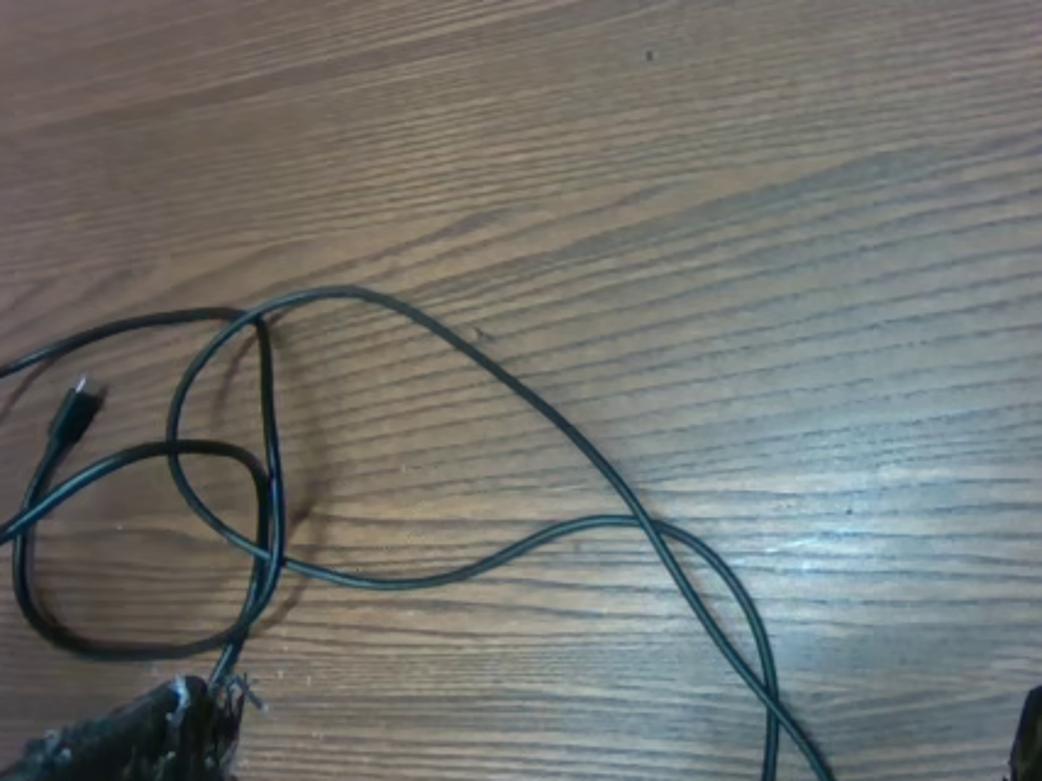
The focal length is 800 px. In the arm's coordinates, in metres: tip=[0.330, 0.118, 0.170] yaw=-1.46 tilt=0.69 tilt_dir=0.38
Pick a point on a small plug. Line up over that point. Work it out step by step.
Small plug: at (84, 399)
Where the gripper would land: (750, 657)
Error right in the picture ≈ -0.294 m
Error up in the picture ≈ 0.107 m
Picture right, in the arm's axes = (cos(yaw), sin(yaw)) = (cos(-1.46), sin(-1.46)) = (0.111, -0.994)
Picture up, in the arm's axes = (-sin(yaw), cos(yaw)) = (0.994, 0.111)
Move = error right * picture right + error up * picture up = -0.294 * (0.111, -0.994) + 0.107 * (0.994, 0.111) = (0.074, 0.304) m
Target = tip + move = (0.330, 0.118) + (0.074, 0.304) = (0.404, 0.422) m
Distance to move = sqrt(0.074^2 + 0.304^2) = 0.313 m
Lined up already (within 0.02 m)? 0.313 >= 0.02, so no
